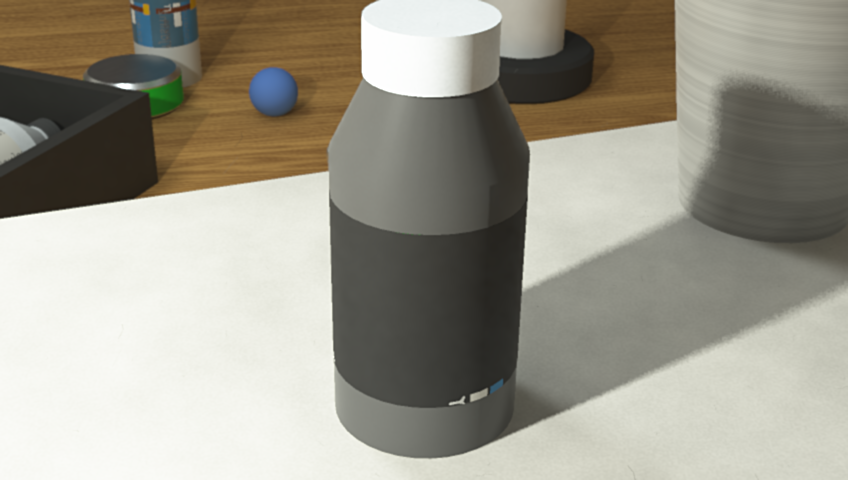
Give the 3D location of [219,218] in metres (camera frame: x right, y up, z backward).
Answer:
(-0.068, 0.007, -0.389)

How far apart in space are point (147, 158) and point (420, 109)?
687 millimetres

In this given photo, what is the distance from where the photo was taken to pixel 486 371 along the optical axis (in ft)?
0.90

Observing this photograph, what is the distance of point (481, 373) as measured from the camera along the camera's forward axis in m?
0.28

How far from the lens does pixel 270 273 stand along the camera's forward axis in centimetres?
35.8

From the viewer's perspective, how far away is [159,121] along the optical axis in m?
1.03

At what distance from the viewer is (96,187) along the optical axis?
33.40 inches

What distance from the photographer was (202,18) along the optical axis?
4.202 ft

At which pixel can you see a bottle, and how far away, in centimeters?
(427, 233), 25.3 centimeters

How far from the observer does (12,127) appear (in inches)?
33.46

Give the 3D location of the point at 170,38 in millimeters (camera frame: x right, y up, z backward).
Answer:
(-231, 184, -1074)

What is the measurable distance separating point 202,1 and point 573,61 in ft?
1.57

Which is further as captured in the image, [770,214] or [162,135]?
[162,135]

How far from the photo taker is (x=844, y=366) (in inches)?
12.55

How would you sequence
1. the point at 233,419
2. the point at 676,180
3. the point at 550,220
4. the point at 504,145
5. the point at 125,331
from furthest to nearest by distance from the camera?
the point at 676,180
the point at 550,220
the point at 125,331
the point at 233,419
the point at 504,145

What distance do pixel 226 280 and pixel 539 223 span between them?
0.10 m

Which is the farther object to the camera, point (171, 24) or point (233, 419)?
point (171, 24)

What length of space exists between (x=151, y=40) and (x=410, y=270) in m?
0.87
